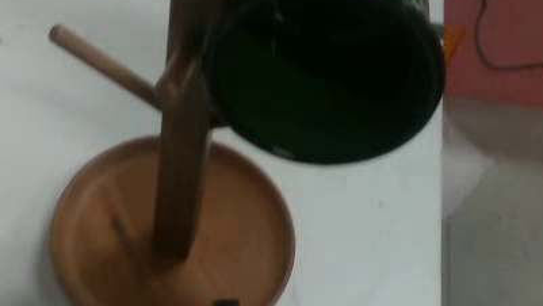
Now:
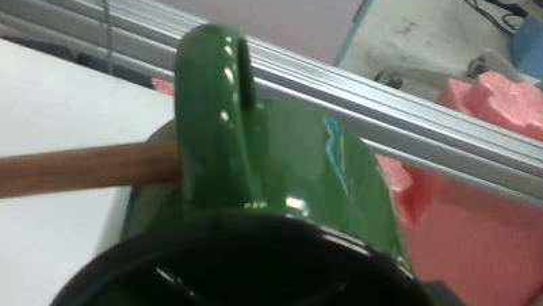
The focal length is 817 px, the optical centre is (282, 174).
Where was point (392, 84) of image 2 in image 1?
out of view
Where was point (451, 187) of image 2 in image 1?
out of view
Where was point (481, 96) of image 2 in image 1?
out of view
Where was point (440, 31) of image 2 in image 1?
out of view
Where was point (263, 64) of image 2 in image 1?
out of view
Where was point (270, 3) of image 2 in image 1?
out of view
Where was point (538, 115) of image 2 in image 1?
out of view
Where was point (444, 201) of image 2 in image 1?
out of view
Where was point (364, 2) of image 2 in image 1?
out of view
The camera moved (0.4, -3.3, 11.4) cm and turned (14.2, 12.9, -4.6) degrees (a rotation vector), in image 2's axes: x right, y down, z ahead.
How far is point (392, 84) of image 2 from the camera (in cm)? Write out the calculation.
Same point in image 1: out of view, so can't triangulate
Depth by eye ~ 212.5 cm
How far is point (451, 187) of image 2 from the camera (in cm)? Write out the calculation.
Same point in image 1: out of view, so can't triangulate
Depth by eye ~ 117.1 cm
